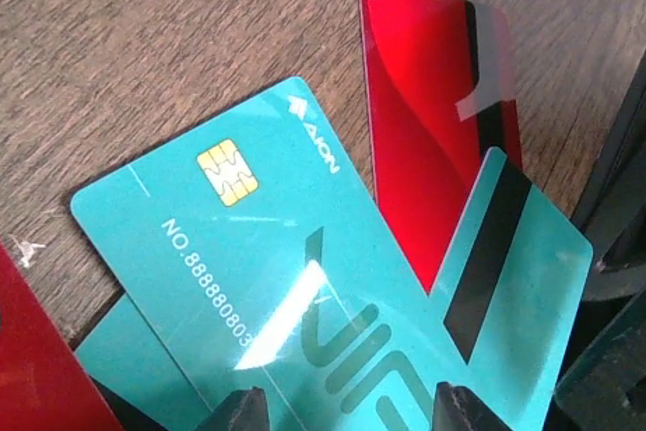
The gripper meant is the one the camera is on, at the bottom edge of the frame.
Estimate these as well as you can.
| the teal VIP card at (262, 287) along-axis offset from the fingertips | 2 centimetres |
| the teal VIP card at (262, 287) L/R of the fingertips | Left |
